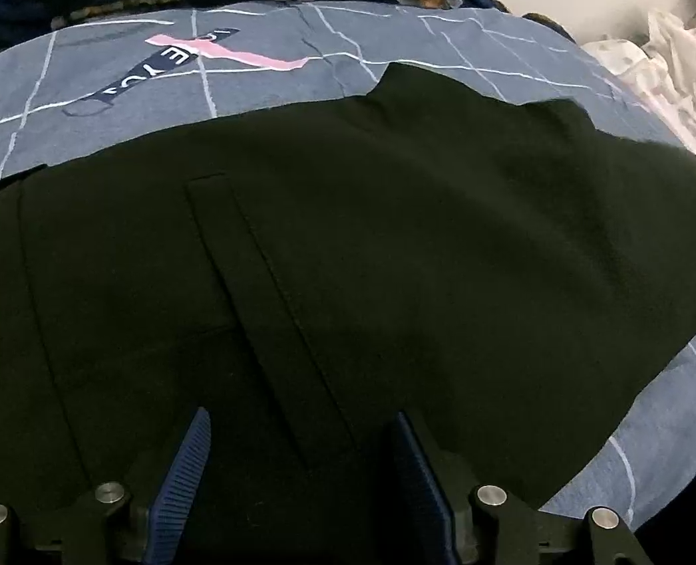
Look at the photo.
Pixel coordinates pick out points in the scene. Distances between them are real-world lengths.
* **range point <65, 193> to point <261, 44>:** 210 millimetres.
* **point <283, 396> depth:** 114 millimetres.
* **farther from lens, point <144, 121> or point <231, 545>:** Point <144, 121>.
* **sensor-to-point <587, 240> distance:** 197 millimetres.
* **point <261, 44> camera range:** 271 millimetres.
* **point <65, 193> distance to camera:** 128 millimetres.
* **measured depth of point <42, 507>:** 77 millimetres.
